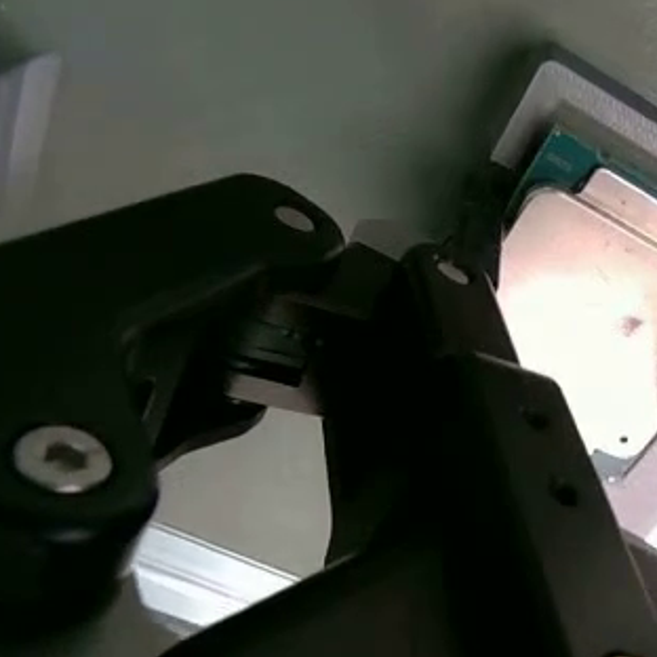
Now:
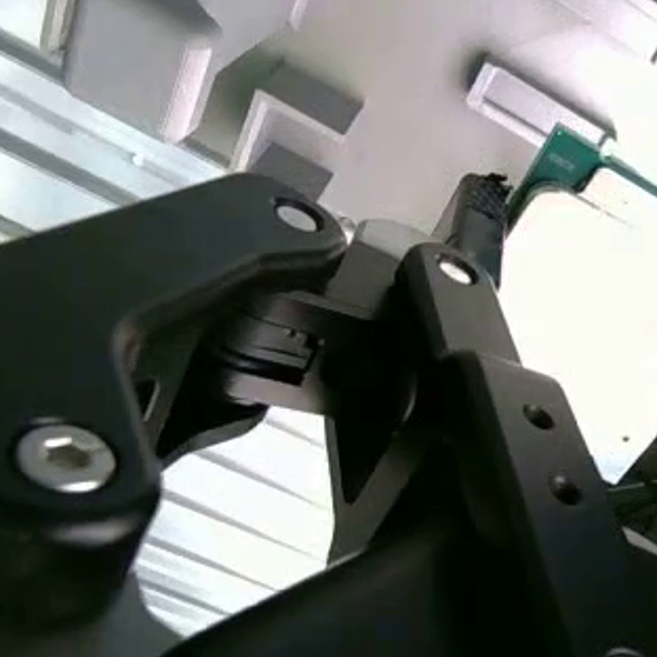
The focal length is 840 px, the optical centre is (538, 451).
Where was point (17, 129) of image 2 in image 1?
out of view
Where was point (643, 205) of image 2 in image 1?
moved
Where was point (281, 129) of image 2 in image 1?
hidden
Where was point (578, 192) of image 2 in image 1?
moved
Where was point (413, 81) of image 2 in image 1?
hidden
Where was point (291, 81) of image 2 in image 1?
hidden
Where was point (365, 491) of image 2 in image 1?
on the gripper
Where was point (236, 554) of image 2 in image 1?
out of view
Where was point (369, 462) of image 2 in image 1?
on the gripper
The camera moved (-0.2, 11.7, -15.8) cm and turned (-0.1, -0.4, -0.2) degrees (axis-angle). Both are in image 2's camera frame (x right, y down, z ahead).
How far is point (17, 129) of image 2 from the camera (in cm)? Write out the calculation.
Match in image 1: out of view, so can't triangulate
Estimated depth ≈ 33.9 cm
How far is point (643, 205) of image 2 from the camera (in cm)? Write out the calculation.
Match in image 1: it moved, so can't triangulate
Estimated depth ≈ 13.2 cm
